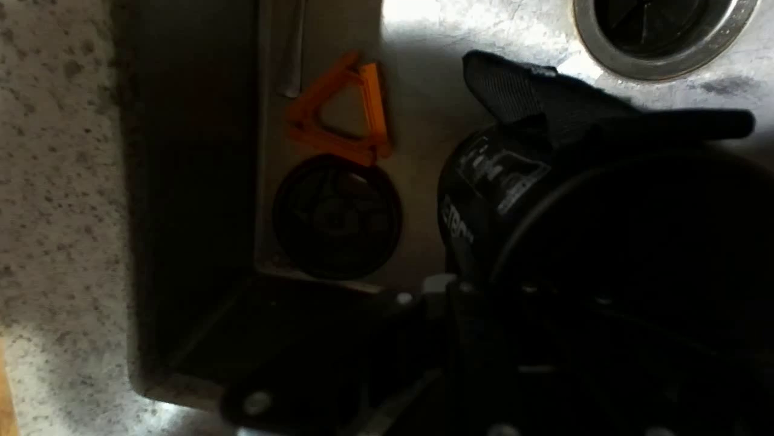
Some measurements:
With axes x right, y up, z backward, give the vector in mm that goes from the camera to the drain. 180, 110, -308
Where would the dark disc be in the camera's coordinate system (x right, y up, z backward)? Give x, y, z in mm. -44, -1, -365
